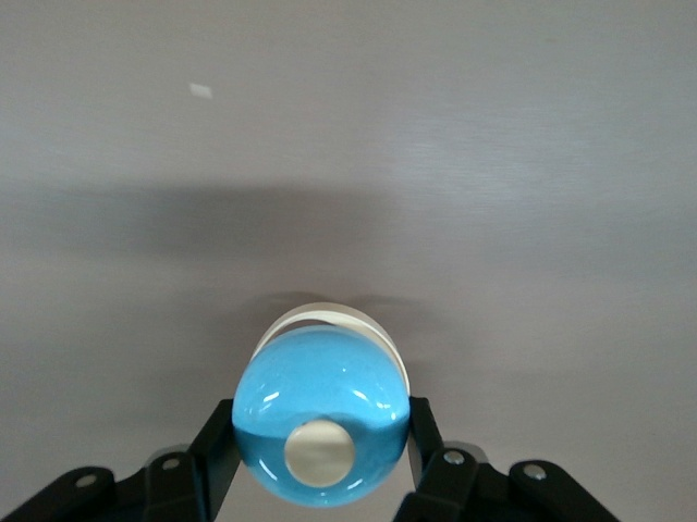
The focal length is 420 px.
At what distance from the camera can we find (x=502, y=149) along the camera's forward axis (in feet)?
0.57

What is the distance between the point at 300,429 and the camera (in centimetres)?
11.7

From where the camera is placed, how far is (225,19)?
0.546 ft

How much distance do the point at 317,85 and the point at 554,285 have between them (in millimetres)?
131

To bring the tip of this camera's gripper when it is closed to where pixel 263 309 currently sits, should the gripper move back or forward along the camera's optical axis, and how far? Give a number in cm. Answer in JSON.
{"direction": "forward", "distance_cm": 2.1}

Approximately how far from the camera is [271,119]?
0.17 meters

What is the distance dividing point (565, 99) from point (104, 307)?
21.5 centimetres

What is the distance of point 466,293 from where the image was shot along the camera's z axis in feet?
0.60

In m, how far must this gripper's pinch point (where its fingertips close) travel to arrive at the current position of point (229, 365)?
0.05

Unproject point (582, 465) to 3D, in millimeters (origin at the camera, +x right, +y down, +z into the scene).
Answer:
(108, 95, 195)

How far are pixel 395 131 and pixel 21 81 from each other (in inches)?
6.09

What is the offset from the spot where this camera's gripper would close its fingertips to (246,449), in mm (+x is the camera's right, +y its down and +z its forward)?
(-21, -3, -37)

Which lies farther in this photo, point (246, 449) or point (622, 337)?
point (622, 337)

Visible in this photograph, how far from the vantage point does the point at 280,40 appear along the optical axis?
0.17 metres

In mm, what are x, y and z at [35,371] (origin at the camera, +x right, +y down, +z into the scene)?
(-144, 50, 191)

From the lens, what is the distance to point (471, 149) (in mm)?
173

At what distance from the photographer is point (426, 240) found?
0.588 ft

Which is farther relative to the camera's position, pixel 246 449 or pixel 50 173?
pixel 50 173

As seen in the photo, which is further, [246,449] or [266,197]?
[266,197]

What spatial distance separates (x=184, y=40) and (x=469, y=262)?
148 mm

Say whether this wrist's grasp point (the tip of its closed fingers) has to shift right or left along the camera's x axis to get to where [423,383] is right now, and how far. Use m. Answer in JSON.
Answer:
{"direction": "right", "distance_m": 0.043}

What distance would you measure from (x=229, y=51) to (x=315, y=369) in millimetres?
131

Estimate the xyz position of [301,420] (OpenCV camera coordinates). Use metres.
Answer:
(-0.014, 0.045, 0.119)

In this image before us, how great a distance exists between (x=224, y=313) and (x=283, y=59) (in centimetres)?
11.0

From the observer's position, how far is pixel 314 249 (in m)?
0.18
